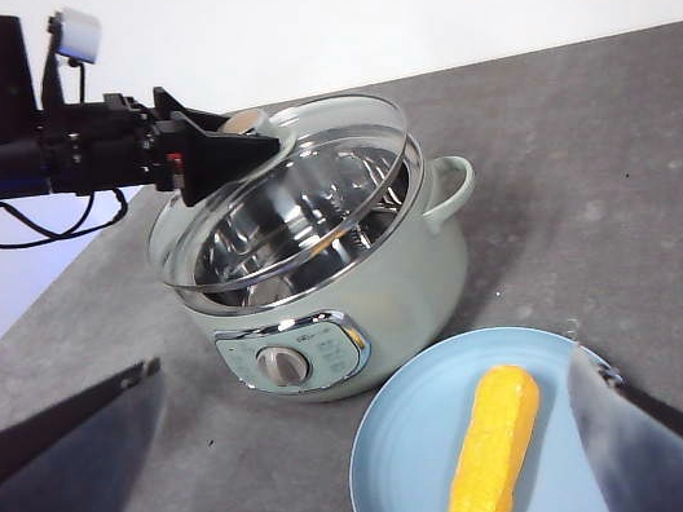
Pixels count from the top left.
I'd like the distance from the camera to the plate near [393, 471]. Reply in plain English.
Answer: Measured from the camera, the plate near [393, 471] is 42.4cm away.
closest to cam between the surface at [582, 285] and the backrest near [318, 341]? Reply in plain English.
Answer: I don't see the backrest anywhere in the frame.
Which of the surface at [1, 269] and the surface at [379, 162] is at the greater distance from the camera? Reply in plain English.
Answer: Of the surface at [1, 269] and the surface at [379, 162], the one farther from the camera is the surface at [1, 269].
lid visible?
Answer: yes
